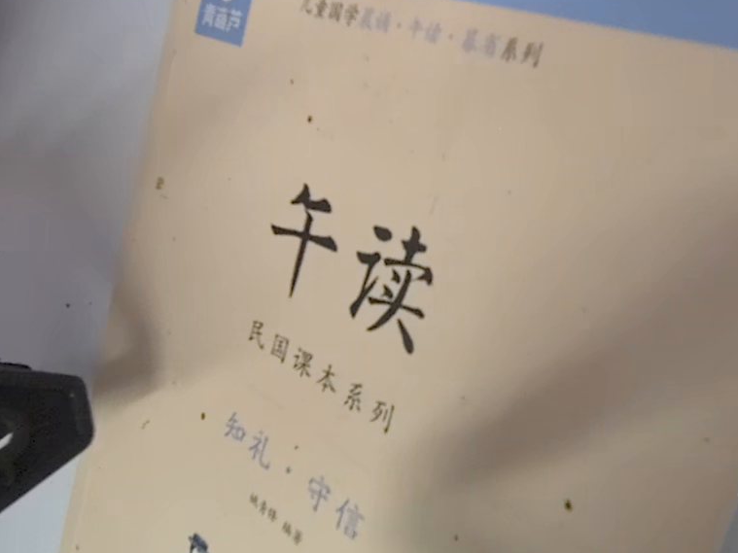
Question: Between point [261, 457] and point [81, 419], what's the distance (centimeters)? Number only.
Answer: 4.1

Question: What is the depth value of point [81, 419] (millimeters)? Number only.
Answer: 155

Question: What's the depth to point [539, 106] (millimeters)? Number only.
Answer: 101

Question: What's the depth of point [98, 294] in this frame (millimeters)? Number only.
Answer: 188

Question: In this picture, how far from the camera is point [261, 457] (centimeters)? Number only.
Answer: 14.4

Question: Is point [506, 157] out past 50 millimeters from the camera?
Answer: Yes

